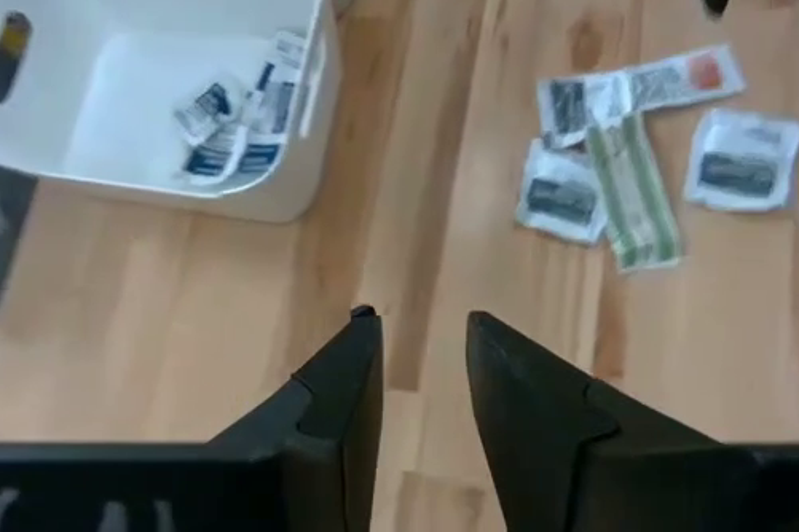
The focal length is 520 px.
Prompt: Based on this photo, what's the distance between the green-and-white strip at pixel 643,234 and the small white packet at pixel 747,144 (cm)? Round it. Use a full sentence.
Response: In the real scene, the green-and-white strip at pixel 643,234 and the small white packet at pixel 747,144 are separated by 8 cm, point to point.

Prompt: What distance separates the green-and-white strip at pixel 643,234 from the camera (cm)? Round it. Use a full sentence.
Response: The green-and-white strip at pixel 643,234 has a depth from the camera of 28 cm.

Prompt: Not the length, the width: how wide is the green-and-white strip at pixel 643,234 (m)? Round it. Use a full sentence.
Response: To grasp the green-and-white strip at pixel 643,234, the gripper must open about 0.03 m.

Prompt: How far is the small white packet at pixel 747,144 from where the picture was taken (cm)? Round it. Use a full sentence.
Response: From the viewpoint of this photo, the small white packet at pixel 747,144 is 28 cm away.

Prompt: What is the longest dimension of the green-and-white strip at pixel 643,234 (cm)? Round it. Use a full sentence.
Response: The object referred to as the green-and-white strip at pixel 643,234 is roughly 8 cm long.

